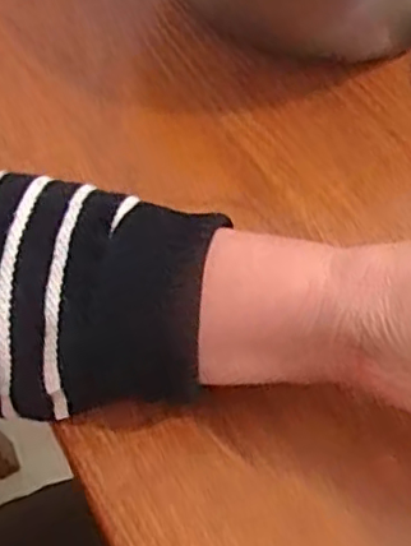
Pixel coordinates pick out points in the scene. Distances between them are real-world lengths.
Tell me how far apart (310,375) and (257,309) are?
36mm

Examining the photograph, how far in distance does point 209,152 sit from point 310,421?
0.165 metres

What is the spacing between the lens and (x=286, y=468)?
33.4 cm

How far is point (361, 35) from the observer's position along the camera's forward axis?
1.418 ft

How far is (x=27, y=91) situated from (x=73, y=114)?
3.5 cm

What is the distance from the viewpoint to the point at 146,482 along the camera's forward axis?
329mm

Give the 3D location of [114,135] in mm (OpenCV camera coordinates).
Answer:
(-55, -83, 437)

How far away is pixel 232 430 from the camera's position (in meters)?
0.340

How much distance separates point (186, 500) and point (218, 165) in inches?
7.15

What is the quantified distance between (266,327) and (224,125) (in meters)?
0.175

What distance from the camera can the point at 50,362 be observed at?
30.1 centimetres

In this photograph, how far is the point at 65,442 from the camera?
0.340m

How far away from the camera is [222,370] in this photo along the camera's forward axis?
0.309 metres

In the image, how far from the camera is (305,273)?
0.292 metres

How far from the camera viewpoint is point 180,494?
328 mm

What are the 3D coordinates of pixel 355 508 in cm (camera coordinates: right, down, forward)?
(6.3, 9.5, 32.7)

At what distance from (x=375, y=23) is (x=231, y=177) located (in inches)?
5.17

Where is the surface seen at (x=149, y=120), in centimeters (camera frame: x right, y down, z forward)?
(-3.4, -9.3, 43.7)
